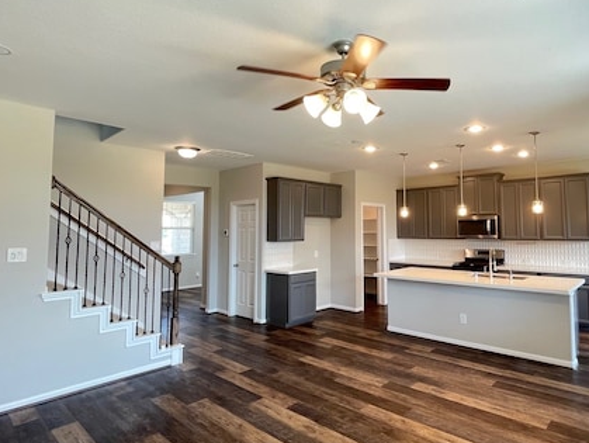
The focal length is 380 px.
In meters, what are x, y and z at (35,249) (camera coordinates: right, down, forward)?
(-2.34, 0.25, 3.90)

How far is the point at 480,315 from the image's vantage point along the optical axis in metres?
4.67

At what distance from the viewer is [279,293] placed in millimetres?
6316

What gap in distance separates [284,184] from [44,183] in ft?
10.9

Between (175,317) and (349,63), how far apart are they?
378 centimetres

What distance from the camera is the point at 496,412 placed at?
3077mm

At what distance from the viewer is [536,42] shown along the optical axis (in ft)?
6.93

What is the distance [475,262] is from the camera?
6385mm

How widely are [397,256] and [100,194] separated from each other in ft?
17.9

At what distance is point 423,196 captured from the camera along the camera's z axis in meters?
7.42

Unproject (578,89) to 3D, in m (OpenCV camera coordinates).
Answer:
(2.34, -1.09, 2.79)

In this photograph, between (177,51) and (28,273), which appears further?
(28,273)

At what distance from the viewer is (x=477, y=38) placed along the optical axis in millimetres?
2106

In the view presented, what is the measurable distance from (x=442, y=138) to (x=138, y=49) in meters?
3.46

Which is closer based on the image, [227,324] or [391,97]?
[391,97]

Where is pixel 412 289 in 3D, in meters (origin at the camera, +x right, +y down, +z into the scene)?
(1.77, 0.99, 5.45)

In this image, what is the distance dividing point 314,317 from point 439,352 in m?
2.46

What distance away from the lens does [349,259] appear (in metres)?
7.19

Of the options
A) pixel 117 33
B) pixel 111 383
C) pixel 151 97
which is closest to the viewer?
pixel 117 33

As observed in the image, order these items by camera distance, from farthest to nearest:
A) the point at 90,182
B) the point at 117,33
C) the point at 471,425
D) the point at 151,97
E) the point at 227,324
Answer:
the point at 227,324, the point at 90,182, the point at 151,97, the point at 471,425, the point at 117,33

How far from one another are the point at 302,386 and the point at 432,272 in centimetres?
285

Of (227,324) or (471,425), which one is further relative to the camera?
(227,324)

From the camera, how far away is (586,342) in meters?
4.69
